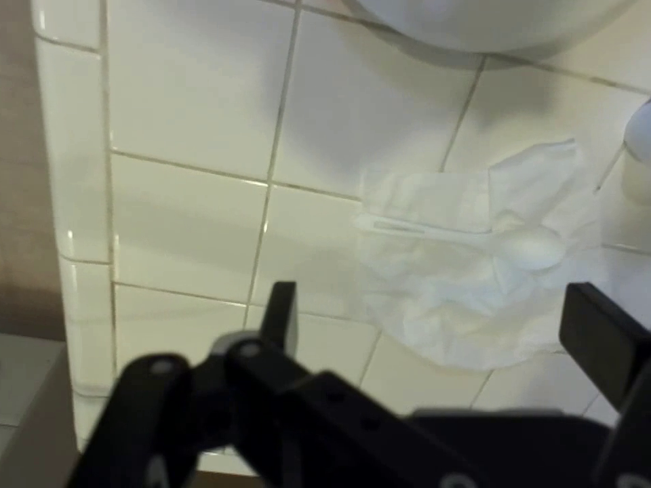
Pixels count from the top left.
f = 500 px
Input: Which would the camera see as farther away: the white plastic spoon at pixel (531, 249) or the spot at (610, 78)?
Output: Looking at the white plastic spoon at pixel (531, 249) and the spot at (610, 78), the one further back is the white plastic spoon at pixel (531, 249).
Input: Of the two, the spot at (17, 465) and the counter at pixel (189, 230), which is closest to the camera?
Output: Of the two, the spot at (17, 465) and the counter at pixel (189, 230), the one nearest the camera is the counter at pixel (189, 230).
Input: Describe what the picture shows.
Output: A white spoon rests on a crumpled white napkin on a tiled surface, with black gripper parts in the foreground.
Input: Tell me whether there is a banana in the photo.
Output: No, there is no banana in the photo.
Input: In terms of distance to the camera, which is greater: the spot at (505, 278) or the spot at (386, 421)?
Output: Measured from the camera, the farther of the spot at (505, 278) and the spot at (386, 421) is the spot at (505, 278).
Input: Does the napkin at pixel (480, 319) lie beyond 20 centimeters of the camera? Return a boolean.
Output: True
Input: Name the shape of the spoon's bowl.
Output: Oval
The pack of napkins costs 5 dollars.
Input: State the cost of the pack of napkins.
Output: 5 dollars
